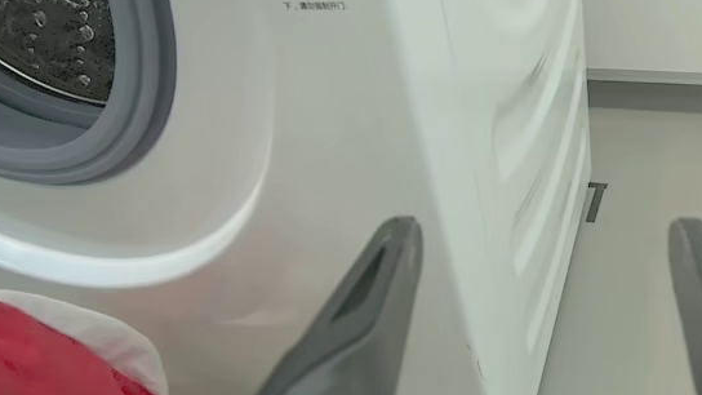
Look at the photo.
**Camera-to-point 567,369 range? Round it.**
23 inches

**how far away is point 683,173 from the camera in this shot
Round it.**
31 inches

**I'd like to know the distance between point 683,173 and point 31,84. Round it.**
28 inches

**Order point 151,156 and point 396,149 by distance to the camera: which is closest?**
point 396,149

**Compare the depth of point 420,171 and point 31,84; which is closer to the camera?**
point 420,171

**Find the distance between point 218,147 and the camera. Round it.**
16 inches

